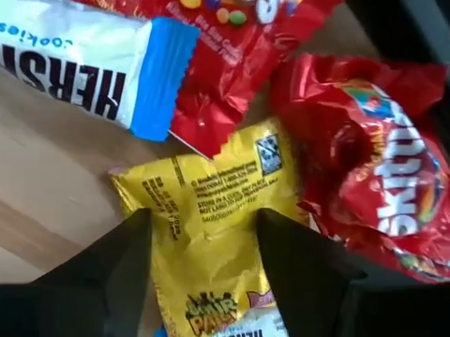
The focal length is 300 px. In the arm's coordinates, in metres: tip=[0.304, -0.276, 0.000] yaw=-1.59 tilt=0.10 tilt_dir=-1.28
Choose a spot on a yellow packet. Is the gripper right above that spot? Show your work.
Yellow packet: at (221, 202)
Going straight down, the gripper lands at: (209, 219)
Offset right in the image ≈ 0.002 m
Offset up in the image ≈ 0.012 m
Image right, in the arm's axes = (cos(yaw), sin(yaw)) = (cos(-1.59), sin(-1.59)) = (-0.019, -1.000)
Image up, in the arm's axes = (-sin(yaw), cos(yaw)) = (1.000, -0.019)
Move = offset right × image right + offset up × image up = 0.002 × (-0.019, -1.000) + 0.012 × (1.000, -0.019) = (0.012, -0.002) m
Goal = tip + move = (0.304, -0.276) + (0.012, -0.002) = (0.316, -0.278) m
Length of the move = √(0.012² + (-0.002)²) = 0.012 m
Lined up (within 0.02 m)? 0.012 < 0.02, so yes
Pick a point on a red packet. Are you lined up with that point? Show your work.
Red packet: at (382, 178)
Going straight down, the gripper lands at: (209, 219)
Offset right in the image ≈ 0.049 m
Offset up in the image ≈ 0.021 m
Image right, in the arm's axes = (cos(yaw), sin(yaw)) = (cos(-1.59), sin(-1.59)) = (-0.019, -1.000)
Image up, in the arm's axes = (-sin(yaw), cos(yaw)) = (1.000, -0.019)
Move = offset right × image right + offset up × image up = 0.049 × (-0.019, -1.000) + 0.021 × (1.000, -0.019) = (0.020, -0.049) m
Goal = tip + move = (0.304, -0.276) + (0.020, -0.049) = (0.324, -0.325) m
Length of the move = √(0.020² + (-0.049)²) = 0.053 m
Lined up (within 0.02 m)? 0.053 ≥ 0.02, so no
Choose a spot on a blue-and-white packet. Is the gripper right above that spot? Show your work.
Blue-and-white packet: at (52, 65)
Going straight down, the gripper lands at: (209, 219)
Offset right in the image ≈ -0.042 m
Offset up in the image ≈ 0.052 m
Image right, in the arm's axes = (cos(yaw), sin(yaw)) = (cos(-1.59), sin(-1.59)) = (-0.019, -1.000)
Image up, in the arm's axes = (-sin(yaw), cos(yaw)) = (1.000, -0.019)
Move = offset right × image right + offset up × image up = -0.042 × (-0.019, -1.000) + 0.052 × (1.000, -0.019) = (0.053, 0.041) m
Goal = tip + move = (0.304, -0.276) + (0.053, 0.041) = (0.357, -0.235) m
Length of the move = √(0.053² + 0.041²) = 0.067 m
Lined up (within 0.02 m)? 0.067 ≥ 0.02, so no
